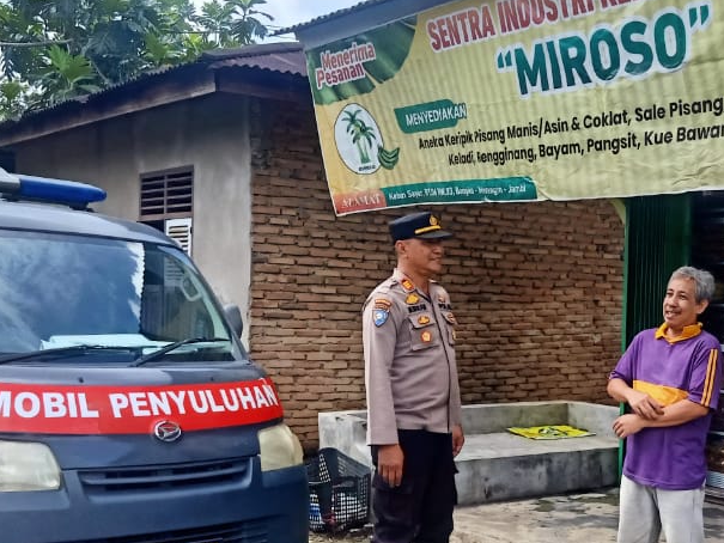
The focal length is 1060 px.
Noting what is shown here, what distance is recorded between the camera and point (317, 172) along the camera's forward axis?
9.17 metres

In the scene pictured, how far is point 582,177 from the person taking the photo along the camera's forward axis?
6.12 metres

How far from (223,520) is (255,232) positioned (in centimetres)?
455

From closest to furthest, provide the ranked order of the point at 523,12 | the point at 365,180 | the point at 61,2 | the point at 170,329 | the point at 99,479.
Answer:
the point at 99,479 < the point at 170,329 < the point at 523,12 < the point at 365,180 < the point at 61,2

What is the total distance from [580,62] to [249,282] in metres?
3.77

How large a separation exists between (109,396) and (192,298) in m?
1.06

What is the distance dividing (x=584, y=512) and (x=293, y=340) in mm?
2936

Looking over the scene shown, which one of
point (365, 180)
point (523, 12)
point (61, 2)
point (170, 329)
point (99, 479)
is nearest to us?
point (99, 479)

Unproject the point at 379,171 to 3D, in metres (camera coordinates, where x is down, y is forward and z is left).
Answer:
(-0.72, 7.74, -0.14)

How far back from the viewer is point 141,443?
4.40 metres

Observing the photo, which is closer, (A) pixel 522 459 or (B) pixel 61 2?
(A) pixel 522 459

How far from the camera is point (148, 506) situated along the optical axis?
14.3 feet

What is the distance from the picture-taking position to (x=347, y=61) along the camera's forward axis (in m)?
7.86

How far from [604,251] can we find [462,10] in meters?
4.78

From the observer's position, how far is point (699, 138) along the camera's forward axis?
211 inches

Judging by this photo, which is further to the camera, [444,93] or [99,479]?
[444,93]

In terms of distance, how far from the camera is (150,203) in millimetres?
10430

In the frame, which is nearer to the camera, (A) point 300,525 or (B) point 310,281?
(A) point 300,525

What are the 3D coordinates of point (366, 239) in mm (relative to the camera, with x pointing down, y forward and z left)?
(-276, 9397, -51)

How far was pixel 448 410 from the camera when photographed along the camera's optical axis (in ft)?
15.6

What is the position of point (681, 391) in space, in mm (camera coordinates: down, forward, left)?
(536, 4607, -1426)

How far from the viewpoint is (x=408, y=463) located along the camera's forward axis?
4672 millimetres

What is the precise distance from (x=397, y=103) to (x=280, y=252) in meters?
2.01
